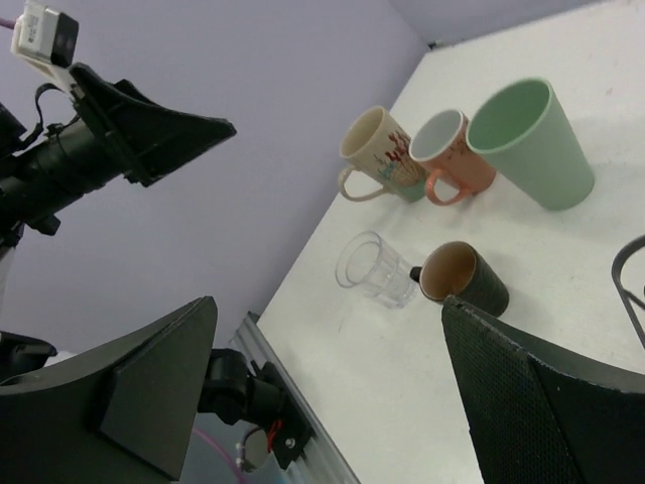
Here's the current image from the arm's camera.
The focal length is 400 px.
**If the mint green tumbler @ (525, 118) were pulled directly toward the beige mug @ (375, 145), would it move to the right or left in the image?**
Left.

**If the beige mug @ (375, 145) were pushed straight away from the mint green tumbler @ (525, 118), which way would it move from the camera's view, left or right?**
Left.

